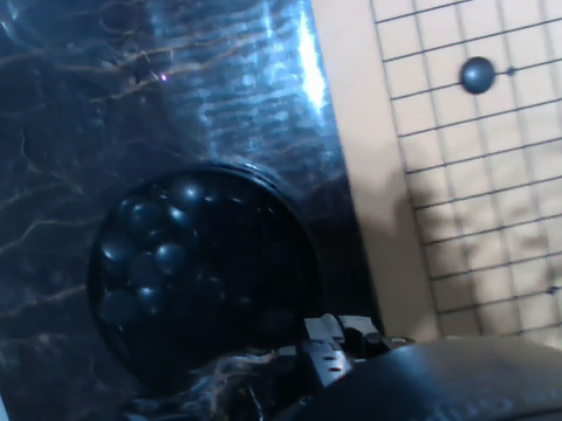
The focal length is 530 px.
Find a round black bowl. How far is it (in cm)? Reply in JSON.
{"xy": [205, 280], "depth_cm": 29.2}
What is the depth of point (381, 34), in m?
0.31
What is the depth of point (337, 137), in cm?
32.2
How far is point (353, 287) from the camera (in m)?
0.33
